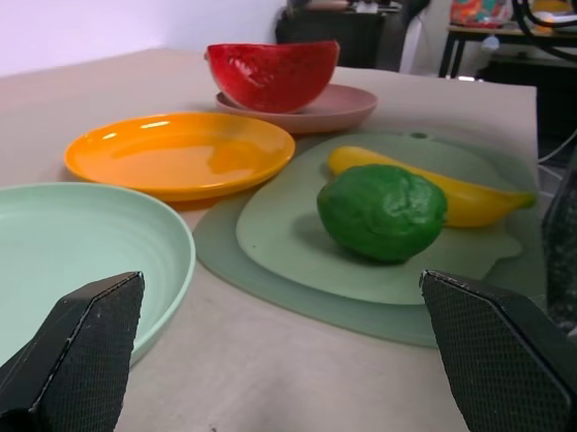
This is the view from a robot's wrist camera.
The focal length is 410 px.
The real width of the green fruit is roughly 6.6cm.
